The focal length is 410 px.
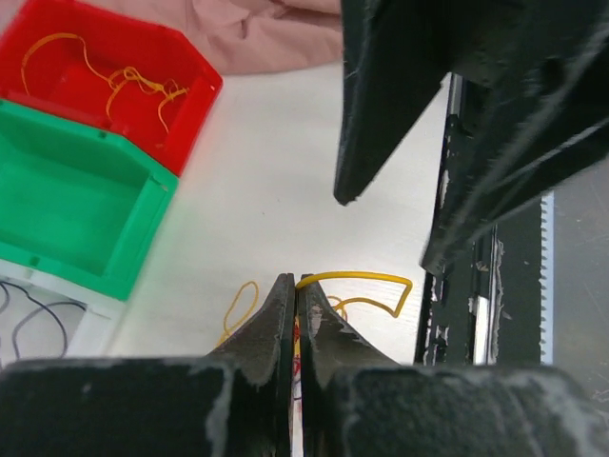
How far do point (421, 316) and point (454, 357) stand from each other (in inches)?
1.87

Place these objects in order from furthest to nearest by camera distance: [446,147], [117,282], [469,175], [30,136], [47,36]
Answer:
[446,147], [47,36], [30,136], [117,282], [469,175]

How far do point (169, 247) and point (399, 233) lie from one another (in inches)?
8.97

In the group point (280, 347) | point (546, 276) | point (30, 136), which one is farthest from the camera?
point (546, 276)

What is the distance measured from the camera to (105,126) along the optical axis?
13.24 inches

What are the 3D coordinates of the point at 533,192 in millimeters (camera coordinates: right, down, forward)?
(84, -13, 150)

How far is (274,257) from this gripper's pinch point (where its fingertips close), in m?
0.251

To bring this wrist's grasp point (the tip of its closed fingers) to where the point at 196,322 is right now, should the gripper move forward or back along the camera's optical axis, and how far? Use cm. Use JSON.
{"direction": "forward", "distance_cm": 22.0}

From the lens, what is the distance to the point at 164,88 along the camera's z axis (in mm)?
431

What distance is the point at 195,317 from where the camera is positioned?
0.370 meters

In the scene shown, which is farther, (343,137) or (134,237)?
(134,237)

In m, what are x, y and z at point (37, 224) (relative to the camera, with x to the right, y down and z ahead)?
(-0.248, -0.004, 0.379)

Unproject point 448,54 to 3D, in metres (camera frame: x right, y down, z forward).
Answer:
(0.060, -0.072, 0.170)

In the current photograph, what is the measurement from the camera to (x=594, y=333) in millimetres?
409

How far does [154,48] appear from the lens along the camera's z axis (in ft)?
1.292

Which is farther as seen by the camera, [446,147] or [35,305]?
[446,147]

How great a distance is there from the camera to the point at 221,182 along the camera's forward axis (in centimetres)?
41.9

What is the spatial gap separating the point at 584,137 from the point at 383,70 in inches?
2.89

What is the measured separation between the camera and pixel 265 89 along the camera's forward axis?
46.3 centimetres

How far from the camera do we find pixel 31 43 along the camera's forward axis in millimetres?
378

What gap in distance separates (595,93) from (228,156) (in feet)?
1.145

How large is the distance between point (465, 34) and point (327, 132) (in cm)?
30.4

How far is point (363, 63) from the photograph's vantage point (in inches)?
5.69

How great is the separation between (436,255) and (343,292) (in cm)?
25.5

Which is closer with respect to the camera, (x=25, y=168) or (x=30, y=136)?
(x=30, y=136)

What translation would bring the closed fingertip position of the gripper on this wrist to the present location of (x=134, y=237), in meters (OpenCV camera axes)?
(-0.142, -0.011, 0.199)

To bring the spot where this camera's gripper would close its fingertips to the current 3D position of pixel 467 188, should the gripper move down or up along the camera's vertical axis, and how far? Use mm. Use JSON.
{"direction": "up", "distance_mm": 31}
